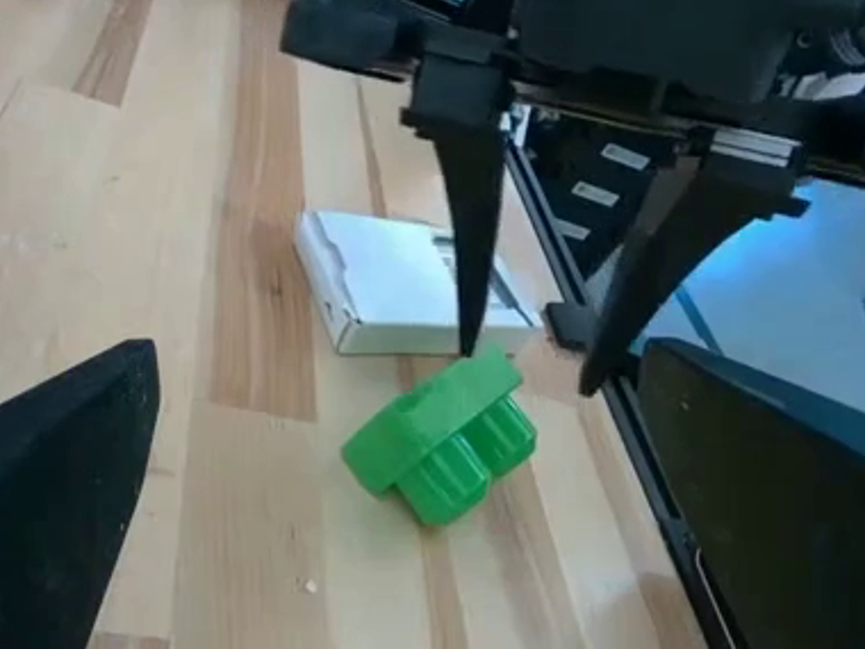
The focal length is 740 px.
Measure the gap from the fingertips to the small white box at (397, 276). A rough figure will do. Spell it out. nineteen centimetres
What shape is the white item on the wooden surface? a flat rectangular box
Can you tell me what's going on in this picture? Black gripper fingers and other dark robot parts are seen over a light wooden surface, where a green plastic object lies in front of a white box.
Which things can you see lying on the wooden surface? a green plastic object and a white box
